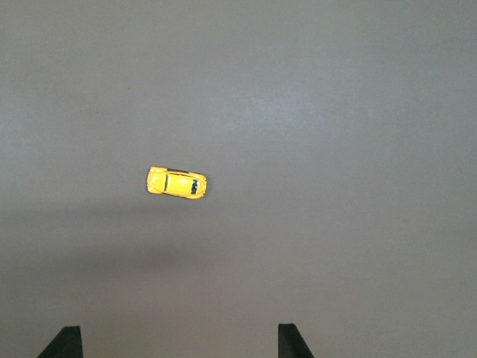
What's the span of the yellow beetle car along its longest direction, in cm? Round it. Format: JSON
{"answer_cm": 10}
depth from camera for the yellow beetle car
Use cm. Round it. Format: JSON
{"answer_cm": 57}
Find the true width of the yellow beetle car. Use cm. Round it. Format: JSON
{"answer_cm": 4}
